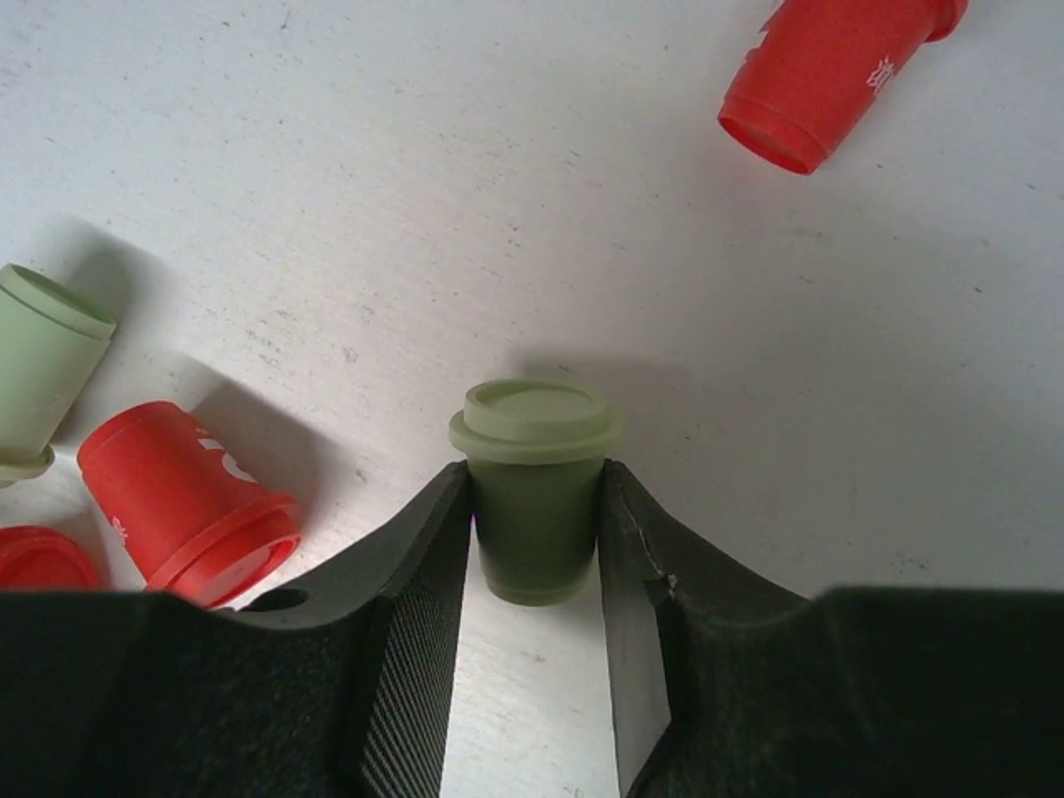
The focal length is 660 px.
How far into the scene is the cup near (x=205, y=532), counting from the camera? about 0.130 metres
